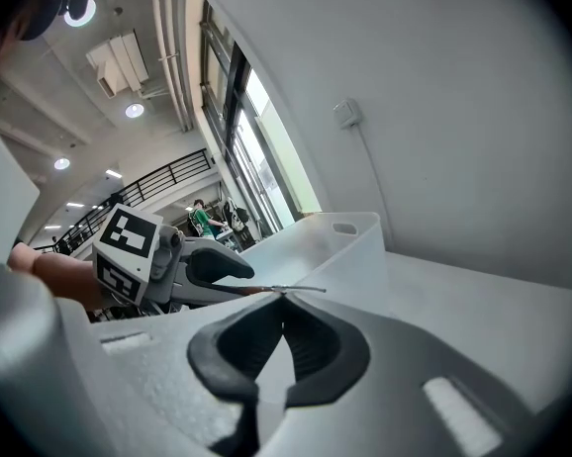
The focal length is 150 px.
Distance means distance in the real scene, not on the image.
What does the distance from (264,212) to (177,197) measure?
10.620ft

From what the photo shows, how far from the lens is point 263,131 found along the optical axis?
5.279 feet

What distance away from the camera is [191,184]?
168.07 inches

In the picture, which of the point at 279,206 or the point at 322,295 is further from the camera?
the point at 279,206

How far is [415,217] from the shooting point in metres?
0.44

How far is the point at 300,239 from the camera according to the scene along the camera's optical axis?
0.44 meters

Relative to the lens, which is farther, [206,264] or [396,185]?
[396,185]

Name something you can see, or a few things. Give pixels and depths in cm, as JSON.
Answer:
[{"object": "railing", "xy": [154, 185], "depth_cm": 394.8}]

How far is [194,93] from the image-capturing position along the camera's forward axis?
2.80m

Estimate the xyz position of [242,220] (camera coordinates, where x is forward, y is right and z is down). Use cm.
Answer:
(397.7, -117.4, -22.3)

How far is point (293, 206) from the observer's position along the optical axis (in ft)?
6.16

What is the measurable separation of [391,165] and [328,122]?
321mm

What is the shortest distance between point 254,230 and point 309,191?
2991 mm

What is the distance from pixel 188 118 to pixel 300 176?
516.0 centimetres

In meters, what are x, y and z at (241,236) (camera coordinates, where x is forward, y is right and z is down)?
(4.039, -1.216, 0.240)

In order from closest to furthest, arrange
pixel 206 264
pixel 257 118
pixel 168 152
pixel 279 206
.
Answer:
1. pixel 206 264
2. pixel 257 118
3. pixel 279 206
4. pixel 168 152

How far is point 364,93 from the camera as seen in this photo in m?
0.35

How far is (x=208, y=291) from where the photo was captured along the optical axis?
0.547ft
